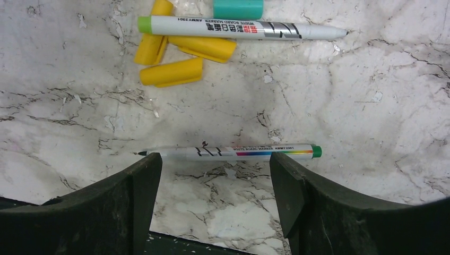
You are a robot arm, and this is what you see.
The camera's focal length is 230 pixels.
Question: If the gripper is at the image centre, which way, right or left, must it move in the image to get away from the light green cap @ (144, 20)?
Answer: Right

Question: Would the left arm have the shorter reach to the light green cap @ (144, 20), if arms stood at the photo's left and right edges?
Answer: Yes

